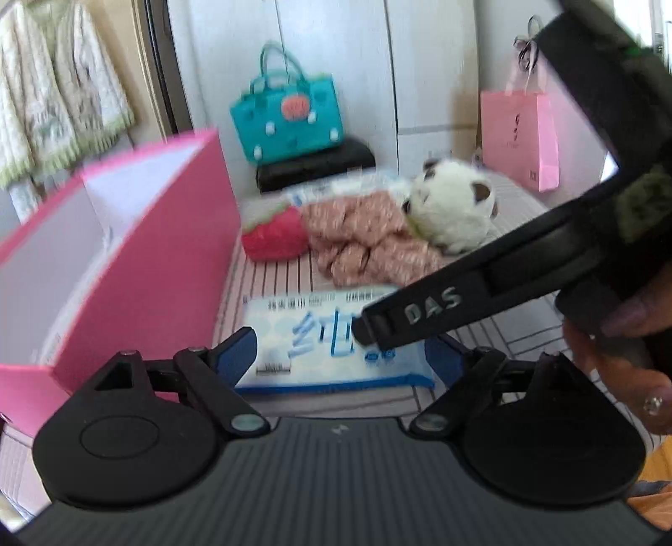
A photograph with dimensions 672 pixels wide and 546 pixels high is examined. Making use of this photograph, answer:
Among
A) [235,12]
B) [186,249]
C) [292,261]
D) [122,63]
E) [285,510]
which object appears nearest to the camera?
[285,510]

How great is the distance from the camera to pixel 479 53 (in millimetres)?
867

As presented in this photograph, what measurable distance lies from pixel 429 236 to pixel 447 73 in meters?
0.96

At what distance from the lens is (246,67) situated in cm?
80.8

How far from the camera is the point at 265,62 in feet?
2.65

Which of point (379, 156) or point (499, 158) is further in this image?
point (379, 156)

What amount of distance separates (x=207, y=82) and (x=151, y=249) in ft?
3.01

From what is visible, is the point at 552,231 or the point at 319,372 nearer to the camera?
the point at 552,231

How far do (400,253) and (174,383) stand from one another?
0.528 feet

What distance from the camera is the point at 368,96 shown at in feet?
3.04

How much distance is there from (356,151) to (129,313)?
32.23 inches

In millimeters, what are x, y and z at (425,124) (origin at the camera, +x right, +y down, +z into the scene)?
(310, -479, 1009)

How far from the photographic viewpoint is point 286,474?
0.142 ft

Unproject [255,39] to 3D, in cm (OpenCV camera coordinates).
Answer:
(-24.8, -67.0, 75.8)

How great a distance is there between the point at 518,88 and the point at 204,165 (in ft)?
2.83

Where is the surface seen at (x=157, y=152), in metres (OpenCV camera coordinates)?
(-0.189, -0.113, 0.276)

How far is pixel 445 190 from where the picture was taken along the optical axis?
220mm

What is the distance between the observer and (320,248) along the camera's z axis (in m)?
0.24

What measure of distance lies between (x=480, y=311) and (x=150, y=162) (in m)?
0.34

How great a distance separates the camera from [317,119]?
79.2 centimetres

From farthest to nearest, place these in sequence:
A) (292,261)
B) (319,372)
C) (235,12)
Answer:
(235,12)
(292,261)
(319,372)

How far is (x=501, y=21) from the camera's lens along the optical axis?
0.68 meters

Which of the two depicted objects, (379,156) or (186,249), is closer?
(186,249)
